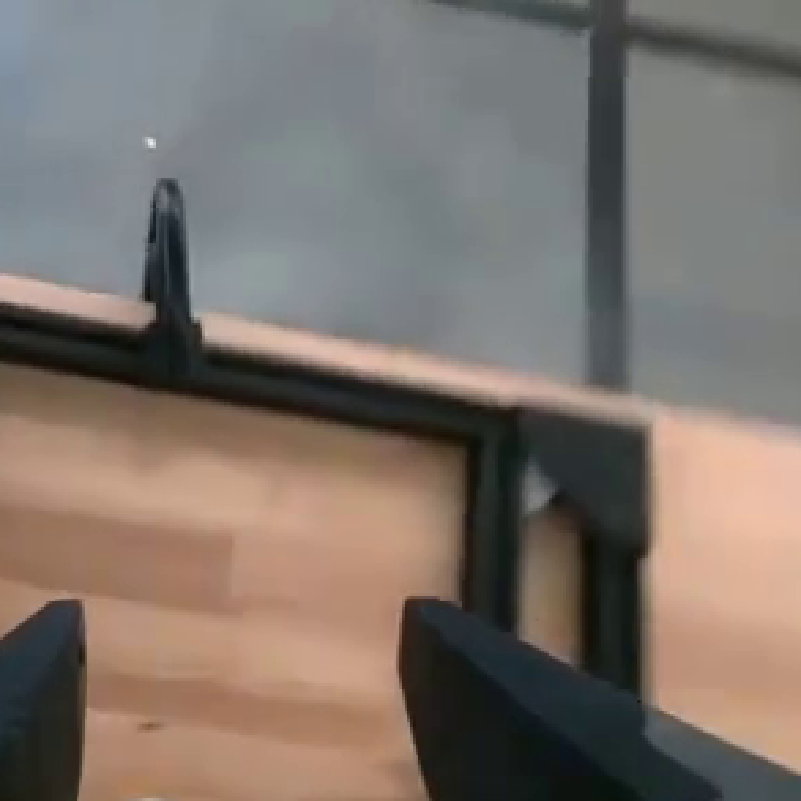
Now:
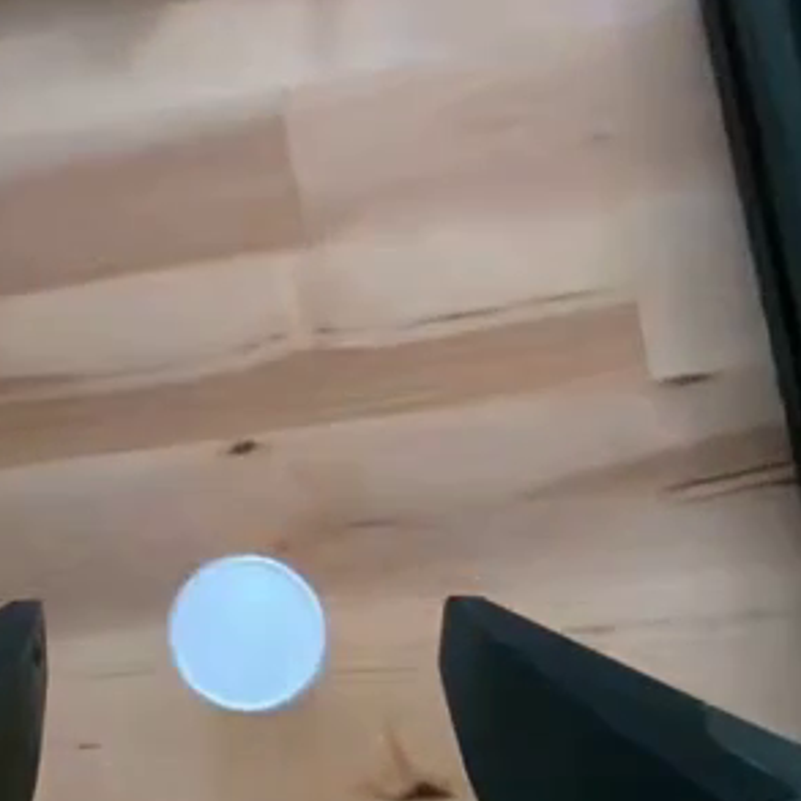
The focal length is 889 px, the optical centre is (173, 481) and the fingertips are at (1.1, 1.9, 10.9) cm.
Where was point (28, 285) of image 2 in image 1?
[48, 583]
